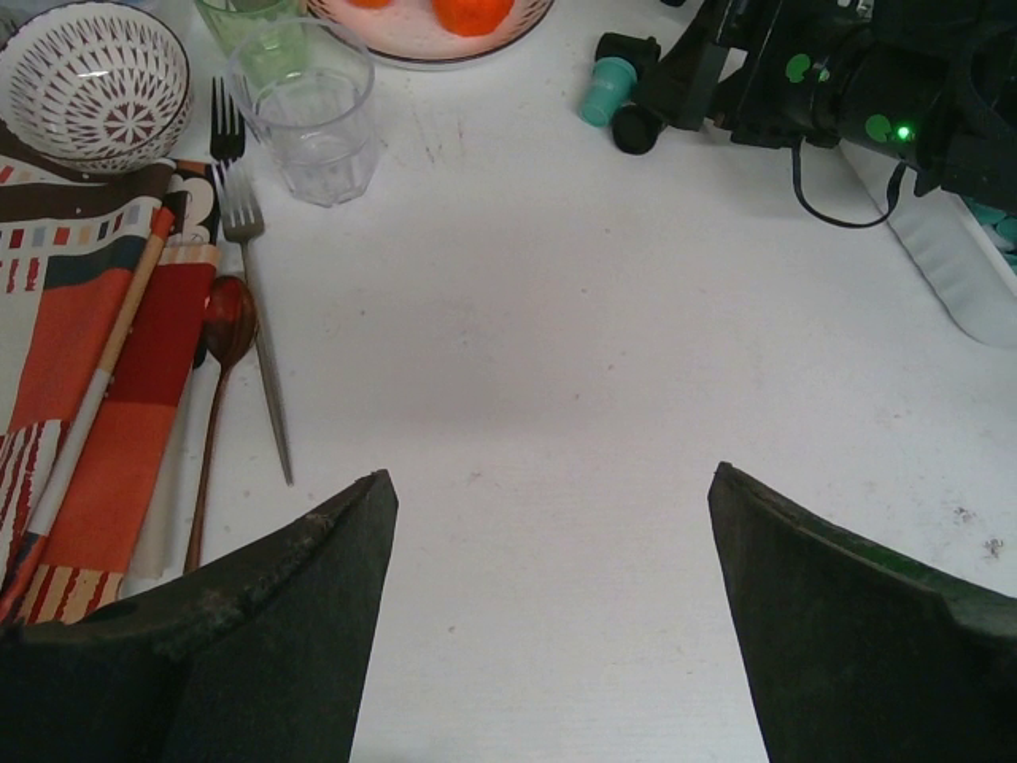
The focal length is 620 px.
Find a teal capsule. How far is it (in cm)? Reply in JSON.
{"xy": [604, 92], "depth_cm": 45.2}
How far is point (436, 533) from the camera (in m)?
0.373
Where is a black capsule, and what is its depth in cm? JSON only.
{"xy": [639, 127], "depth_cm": 45.3}
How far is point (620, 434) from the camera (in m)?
0.401
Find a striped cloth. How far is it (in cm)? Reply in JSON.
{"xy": [89, 361], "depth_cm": 35.1}
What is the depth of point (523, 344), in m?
0.414
